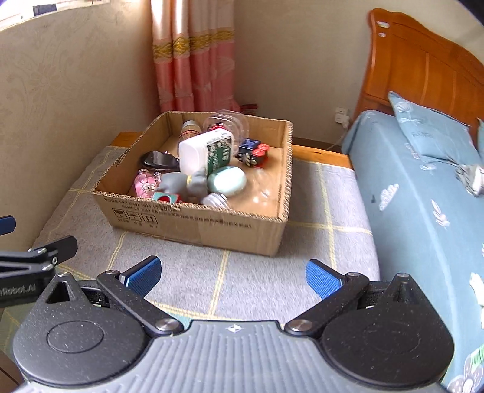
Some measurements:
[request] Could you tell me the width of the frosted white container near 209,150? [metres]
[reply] 0.060 metres.
